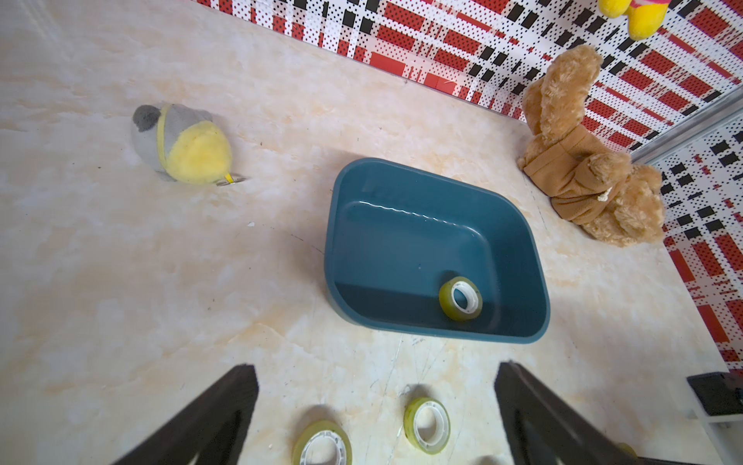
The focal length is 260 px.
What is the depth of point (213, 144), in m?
0.242
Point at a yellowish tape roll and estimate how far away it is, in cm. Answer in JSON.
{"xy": [460, 285], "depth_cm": 30.8}
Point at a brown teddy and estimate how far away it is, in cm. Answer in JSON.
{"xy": [605, 192], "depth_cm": 39.0}
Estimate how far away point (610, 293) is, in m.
0.430
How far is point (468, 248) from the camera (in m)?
0.354
